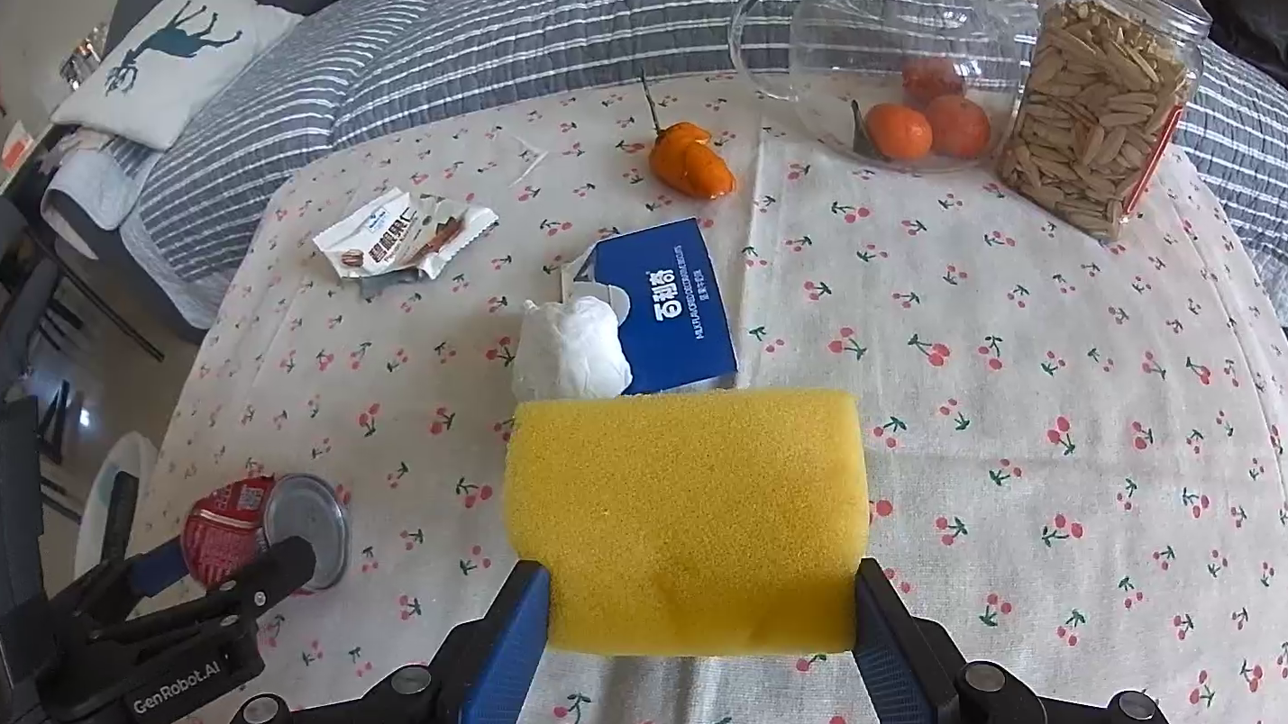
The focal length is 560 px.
* **the yellow sponge width (real) (mm):** 79
* **the orange pepper z distance from camera (mm):** 254
* **camera-to-can distance (mm):** 181
* **dist the flattened blue carton located at (669,300) to the orange pepper located at (691,160) (mm):** 94
* **greater camera distance (the flattened blue carton, the yellow sponge):** flattened blue carton
